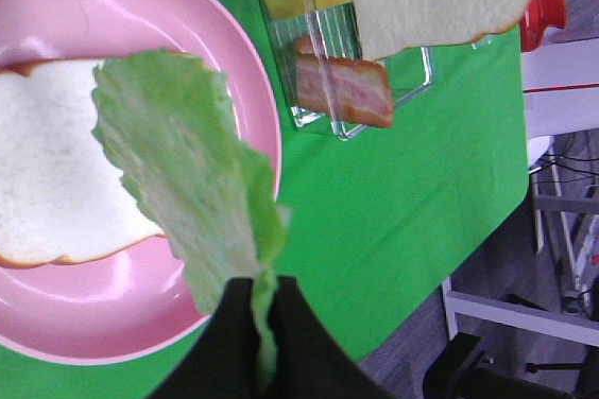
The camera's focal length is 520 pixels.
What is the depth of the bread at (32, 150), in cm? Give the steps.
Real size ≈ 9.5 cm
Edge pixels: (3, 69), (72, 262)
Apparent size = √((72 - 3)² + (262 - 69)²) = 205 px
Depth = focal length × real size / apparent size = 520 × 9.5 / 205 = 24.1 cm
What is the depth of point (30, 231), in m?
0.243
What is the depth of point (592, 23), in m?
3.241
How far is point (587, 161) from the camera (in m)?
3.262
